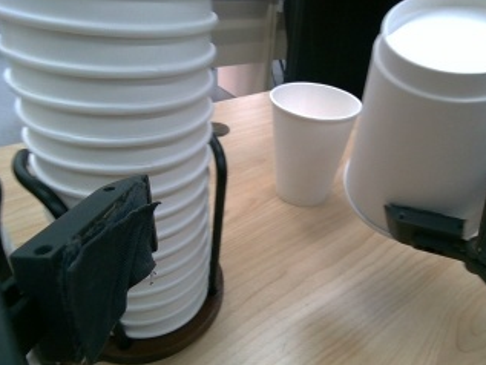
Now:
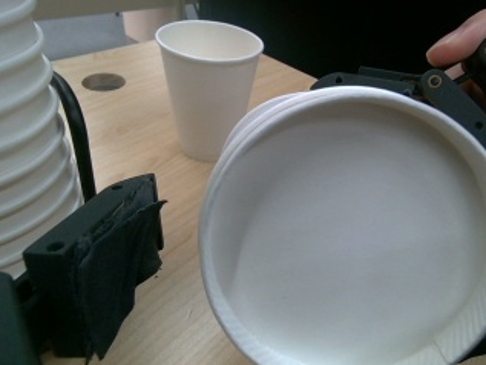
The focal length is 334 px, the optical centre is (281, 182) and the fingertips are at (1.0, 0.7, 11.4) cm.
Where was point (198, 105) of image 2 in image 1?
[300, 155]
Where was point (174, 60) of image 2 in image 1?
[285, 117]
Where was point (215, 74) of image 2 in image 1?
[319, 130]
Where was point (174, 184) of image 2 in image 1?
[270, 224]
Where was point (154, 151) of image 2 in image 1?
[253, 192]
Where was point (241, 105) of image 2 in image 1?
[337, 157]
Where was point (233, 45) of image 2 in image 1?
[335, 105]
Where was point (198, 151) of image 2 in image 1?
[294, 196]
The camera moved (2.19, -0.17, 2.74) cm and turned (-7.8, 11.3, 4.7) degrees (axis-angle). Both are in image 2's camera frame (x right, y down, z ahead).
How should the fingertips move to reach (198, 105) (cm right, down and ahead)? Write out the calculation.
In image 1: (300, 155)
Lens distortion: small
With the camera's turn undone = (300, 155) rotated by (7.8, -11.3, -4.7) degrees = (229, 109)
Parallax in x = 229 - 198 = 31 px
Pixels from centre = 229 - 281 = -52 px
Depth = (focal length * move right - pixels from centre * move ahead) / parallax = (334 * 2.19 - (-52) * 2.74) / 31 = (731.46 - (-142.48)) / 31 = 873.94 / 31 = 28.2 cm
Right of the camera = (x - centre x) * depth / focal length = (198 - 281) * 28.2 / 334 = -7.0 cm
Down from the camera = (y - centre y) * depth / focal length = (105 - 182) * 28.2 / 334 = -6.5 cm
From the fingertips = (right, down, depth) - fingertips = (-7.0, -6.5, 28.2) - (1.0, 0.7, 11.4) = (-8.0, -7.2, 16.8) cm
Would the fingertips close on that exact spot? no
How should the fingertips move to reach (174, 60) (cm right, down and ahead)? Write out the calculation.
In image 1: (285, 117)
Lens distortion: small
With the camera's turn undone = (285, 117) rotated by (7.8, -11.3, -4.7) degrees = (210, 69)
Parallax in x = 210 - 174 = 36 px
Pixels from centre = 210 - 281 = -71 px
Depth = (focal length * move right - pixels from centre * move ahead) / parallax = (334 * 2.19 - (-71) * 2.74) / 36 = (731.46 - (-194.54)) / 36 = 926 / 36 = 25.7 cm
Right of the camera: about -8.4 cm
Down from the camera: about -9.5 cm
From the fingertips = (right, down, depth) - fingertips = (-8.4, -9.5, 25.7) - (1.0, 0.7, 11.4) = (-9.4, -10.2, 14.3) cm
Would the fingertips close on that exact spot? no
